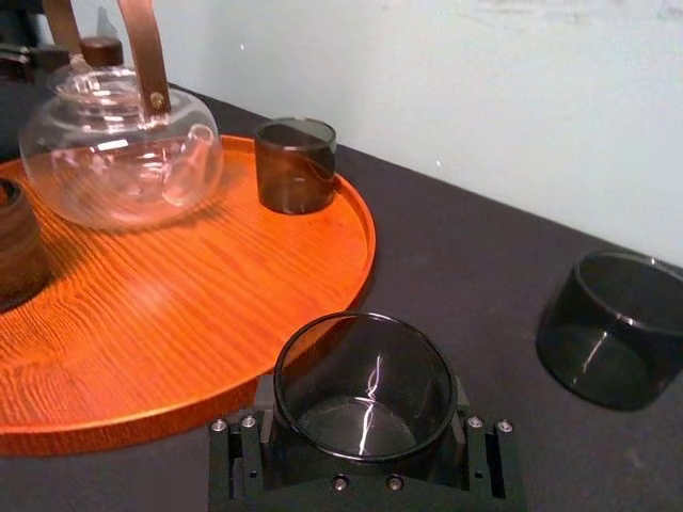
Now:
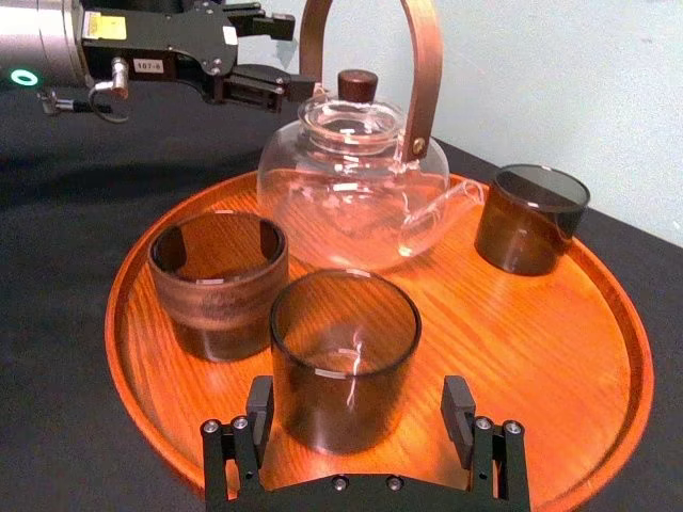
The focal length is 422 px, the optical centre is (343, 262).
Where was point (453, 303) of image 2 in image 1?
[225, 242]
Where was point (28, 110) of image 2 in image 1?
out of view
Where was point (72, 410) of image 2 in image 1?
out of view
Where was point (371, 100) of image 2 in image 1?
[121, 64]
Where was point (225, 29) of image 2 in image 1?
out of view
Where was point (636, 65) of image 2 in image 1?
[383, 29]
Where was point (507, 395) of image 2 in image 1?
[254, 305]
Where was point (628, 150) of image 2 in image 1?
[394, 103]
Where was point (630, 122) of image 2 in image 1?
[390, 78]
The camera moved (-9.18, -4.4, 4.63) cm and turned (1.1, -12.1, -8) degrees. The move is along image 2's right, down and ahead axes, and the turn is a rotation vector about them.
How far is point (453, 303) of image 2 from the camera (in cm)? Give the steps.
Same point in image 1: (225, 242)
Lens distortion: small
Corrected for the turn = (225, 242) rotated by (-1.1, 12.1, 8) degrees = (320, 241)
Parallax in x = 320 − 453 = -133 px
Pixels from centre = 320 − 343 = -23 px
Depth = (focal length × move right − pixels from centre × move ahead) / parallax = (422 × (-9.18) − (-23) × 4.63) / (-133) = (-3873.96 − (-106.49)) / (-133) = -3767.47 / (-133) = 28.3 cm
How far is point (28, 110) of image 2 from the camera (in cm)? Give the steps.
Same point in image 1: out of view, so can't triangulate
Depth by eye ≈ 54.7 cm
